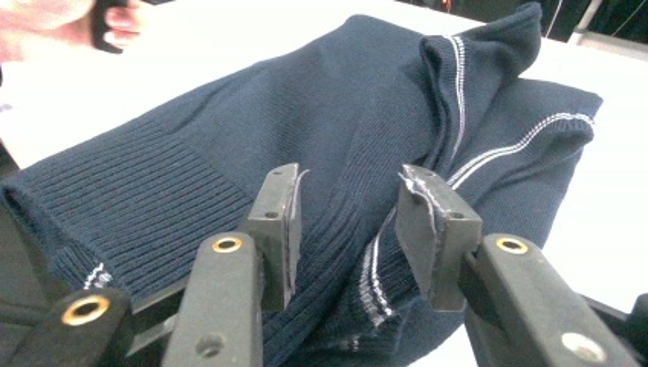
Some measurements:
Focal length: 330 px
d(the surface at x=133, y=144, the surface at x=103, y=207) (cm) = 4.2
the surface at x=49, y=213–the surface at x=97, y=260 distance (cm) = 3.5
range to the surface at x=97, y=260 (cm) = 13.8
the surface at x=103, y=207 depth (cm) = 15.5
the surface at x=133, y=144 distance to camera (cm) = 18.2
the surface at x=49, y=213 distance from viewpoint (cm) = 14.8
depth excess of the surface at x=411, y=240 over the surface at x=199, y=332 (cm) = 4.5
